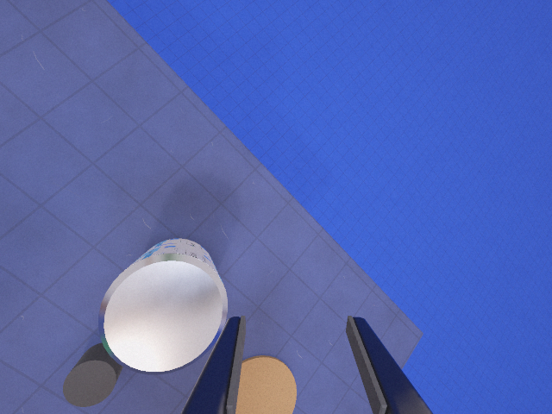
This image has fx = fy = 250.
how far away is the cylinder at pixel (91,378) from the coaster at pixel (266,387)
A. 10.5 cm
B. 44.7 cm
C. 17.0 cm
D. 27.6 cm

C. 17.0 cm

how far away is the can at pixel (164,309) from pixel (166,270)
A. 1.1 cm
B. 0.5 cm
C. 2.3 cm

C. 2.3 cm

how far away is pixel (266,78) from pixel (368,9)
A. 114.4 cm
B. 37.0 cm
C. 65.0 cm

C. 65.0 cm

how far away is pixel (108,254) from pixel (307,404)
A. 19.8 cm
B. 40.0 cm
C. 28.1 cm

C. 28.1 cm

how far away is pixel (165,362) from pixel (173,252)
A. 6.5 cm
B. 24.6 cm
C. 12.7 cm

A. 6.5 cm

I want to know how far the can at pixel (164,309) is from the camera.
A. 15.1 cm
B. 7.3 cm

A. 15.1 cm

